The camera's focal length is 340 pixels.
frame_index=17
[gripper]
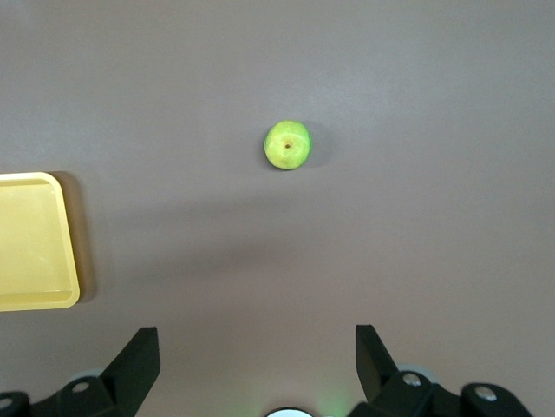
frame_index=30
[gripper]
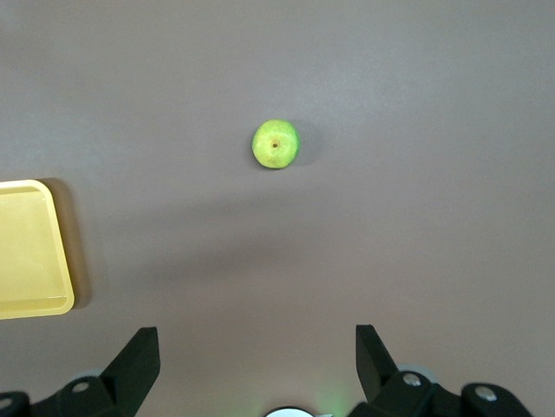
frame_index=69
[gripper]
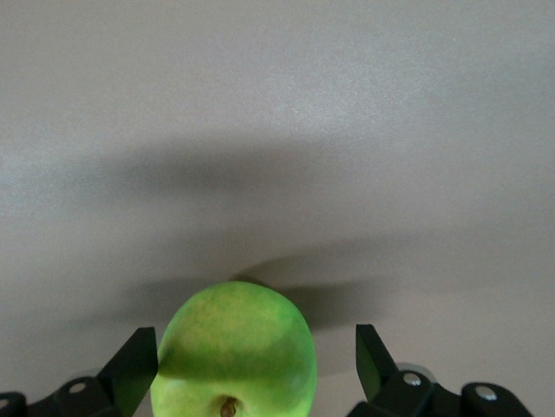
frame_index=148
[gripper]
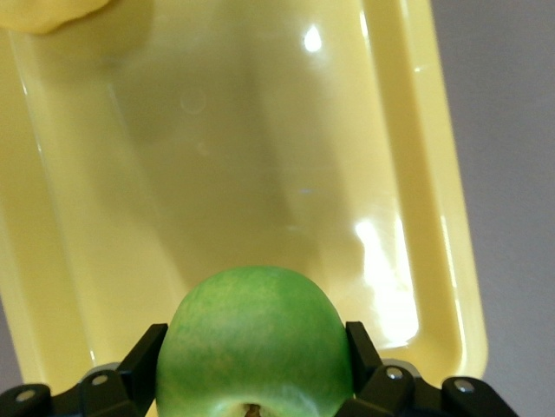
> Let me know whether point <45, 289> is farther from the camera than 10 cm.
Yes
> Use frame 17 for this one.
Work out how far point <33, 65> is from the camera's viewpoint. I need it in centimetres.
58.7
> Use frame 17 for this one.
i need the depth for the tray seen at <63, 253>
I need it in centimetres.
65.6
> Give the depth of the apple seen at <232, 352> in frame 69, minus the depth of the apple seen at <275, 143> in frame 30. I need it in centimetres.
-39.9
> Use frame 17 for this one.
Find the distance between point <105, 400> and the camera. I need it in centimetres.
9.6
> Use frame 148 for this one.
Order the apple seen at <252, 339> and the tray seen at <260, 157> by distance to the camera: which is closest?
apple
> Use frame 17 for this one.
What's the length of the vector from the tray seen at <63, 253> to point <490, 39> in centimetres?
86.5
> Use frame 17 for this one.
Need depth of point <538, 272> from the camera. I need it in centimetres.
62.7
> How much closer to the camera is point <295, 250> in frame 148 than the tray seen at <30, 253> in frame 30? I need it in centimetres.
45.7
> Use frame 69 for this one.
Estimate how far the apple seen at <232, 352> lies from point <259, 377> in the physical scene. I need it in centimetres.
1.6
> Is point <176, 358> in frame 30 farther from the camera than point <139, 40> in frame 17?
Yes
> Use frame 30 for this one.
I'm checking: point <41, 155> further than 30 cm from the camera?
Yes
